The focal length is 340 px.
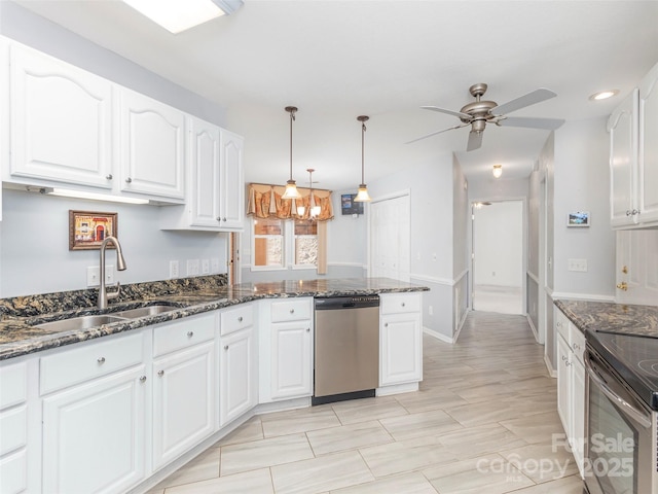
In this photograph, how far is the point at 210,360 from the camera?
2.11m

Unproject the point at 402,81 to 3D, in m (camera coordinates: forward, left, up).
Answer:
(2.48, -0.54, 1.22)

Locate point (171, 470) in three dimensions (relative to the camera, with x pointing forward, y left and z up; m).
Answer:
(1.89, 0.89, -1.26)

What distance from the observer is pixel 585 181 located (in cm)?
313

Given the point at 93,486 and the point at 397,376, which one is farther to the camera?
the point at 397,376

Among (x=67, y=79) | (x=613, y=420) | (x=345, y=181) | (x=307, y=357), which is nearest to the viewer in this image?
(x=613, y=420)

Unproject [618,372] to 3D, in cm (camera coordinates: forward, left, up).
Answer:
(124, -107, -46)

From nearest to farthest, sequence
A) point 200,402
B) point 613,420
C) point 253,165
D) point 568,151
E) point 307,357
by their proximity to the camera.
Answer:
point 613,420
point 200,402
point 307,357
point 568,151
point 253,165

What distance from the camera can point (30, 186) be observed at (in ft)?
5.41

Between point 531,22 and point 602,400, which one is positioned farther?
point 531,22

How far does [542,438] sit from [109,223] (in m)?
3.17

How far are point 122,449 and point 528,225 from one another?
6.10 m

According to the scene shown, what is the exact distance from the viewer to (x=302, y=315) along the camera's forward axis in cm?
267

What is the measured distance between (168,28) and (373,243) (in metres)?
5.14

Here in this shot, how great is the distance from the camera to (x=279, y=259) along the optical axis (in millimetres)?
6785

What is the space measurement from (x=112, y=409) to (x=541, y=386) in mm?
3341

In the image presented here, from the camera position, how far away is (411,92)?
265cm

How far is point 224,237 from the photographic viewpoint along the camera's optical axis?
306 cm

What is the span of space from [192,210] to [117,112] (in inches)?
28.9

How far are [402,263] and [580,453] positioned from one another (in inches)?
152

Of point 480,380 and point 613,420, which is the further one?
point 480,380

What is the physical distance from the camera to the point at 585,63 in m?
2.21

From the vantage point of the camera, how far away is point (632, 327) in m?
1.71
